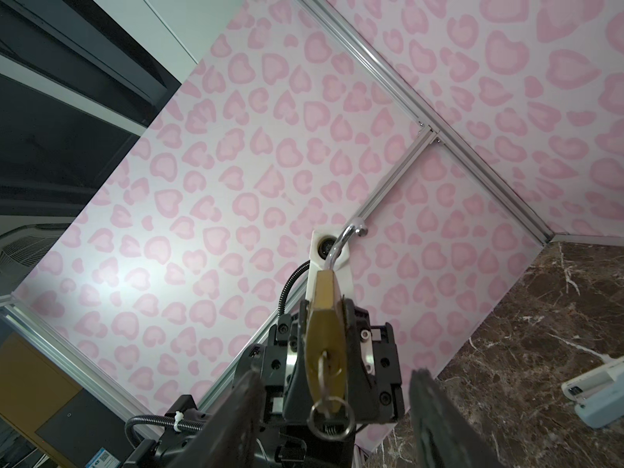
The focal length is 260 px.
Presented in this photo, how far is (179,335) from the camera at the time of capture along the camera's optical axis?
0.727 meters

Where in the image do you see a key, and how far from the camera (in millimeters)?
(326, 376), 114 millimeters

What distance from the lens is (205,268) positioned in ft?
2.358

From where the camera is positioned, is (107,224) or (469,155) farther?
(107,224)

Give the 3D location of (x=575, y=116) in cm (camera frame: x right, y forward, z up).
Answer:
(41.6, 37.9, 17.4)

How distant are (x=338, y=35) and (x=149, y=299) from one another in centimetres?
80.0

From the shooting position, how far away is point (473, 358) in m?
0.561

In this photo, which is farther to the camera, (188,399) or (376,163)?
(376,163)

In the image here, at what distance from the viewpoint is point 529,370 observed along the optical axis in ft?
1.448

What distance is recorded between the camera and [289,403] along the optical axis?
5.96 inches

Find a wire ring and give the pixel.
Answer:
(332, 419)

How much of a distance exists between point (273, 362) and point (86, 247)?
0.765m

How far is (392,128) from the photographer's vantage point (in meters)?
0.672

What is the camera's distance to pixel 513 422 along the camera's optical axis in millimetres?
409

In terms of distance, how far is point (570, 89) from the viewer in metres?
0.357

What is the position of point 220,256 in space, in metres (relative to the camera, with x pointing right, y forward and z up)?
(-0.239, 0.716, -0.056)

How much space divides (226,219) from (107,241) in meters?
0.311

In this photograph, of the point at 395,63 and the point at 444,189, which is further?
the point at 444,189

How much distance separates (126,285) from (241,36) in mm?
676
